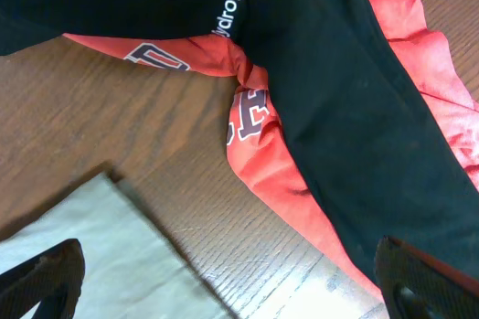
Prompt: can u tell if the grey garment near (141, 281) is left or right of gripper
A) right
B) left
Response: B

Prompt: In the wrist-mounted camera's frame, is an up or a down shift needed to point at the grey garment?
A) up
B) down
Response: B

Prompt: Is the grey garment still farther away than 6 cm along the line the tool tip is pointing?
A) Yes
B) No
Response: A

